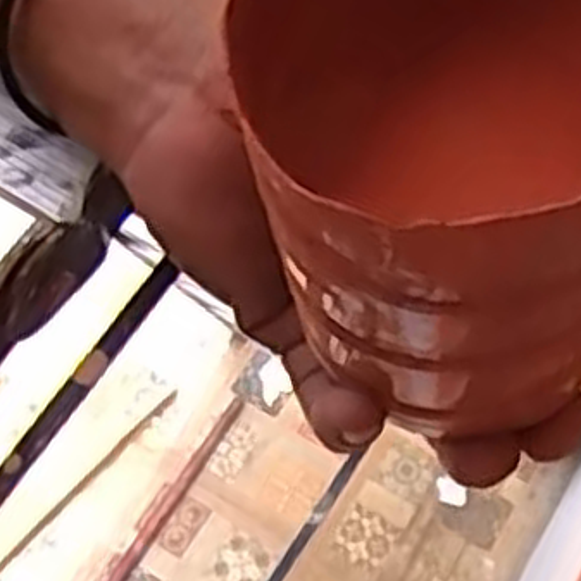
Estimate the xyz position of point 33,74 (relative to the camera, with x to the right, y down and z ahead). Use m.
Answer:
(-0.073, -0.061, 0.328)

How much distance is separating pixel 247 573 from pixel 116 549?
251 millimetres

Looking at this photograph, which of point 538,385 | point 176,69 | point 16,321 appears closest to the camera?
point 538,385

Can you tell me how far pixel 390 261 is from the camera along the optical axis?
8.26 inches

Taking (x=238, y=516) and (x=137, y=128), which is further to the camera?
(x=238, y=516)

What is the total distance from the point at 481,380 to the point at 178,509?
2.073 meters

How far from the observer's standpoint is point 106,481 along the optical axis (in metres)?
2.285

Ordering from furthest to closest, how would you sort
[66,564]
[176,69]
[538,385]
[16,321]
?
1. [66,564]
2. [16,321]
3. [176,69]
4. [538,385]

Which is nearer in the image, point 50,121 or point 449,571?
point 50,121

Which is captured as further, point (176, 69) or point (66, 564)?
point (66, 564)

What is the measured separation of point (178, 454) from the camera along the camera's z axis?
2317 millimetres

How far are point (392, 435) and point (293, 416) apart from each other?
0.658ft

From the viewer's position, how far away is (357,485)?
7.335 feet

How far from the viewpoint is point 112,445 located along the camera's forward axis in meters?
2.321

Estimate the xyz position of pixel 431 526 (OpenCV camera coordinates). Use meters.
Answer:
(0.273, 0.456, 2.258)

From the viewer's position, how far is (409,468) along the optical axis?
7.425 feet

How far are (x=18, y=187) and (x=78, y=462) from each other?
1.989 meters

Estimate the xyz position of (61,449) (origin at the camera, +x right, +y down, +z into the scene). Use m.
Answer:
(-0.449, 0.310, 2.294)

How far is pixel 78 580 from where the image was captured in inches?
87.14

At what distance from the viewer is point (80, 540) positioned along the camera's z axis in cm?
223.3

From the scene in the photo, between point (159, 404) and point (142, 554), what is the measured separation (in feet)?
0.980

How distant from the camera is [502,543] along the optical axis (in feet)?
7.353

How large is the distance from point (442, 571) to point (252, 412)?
479 millimetres
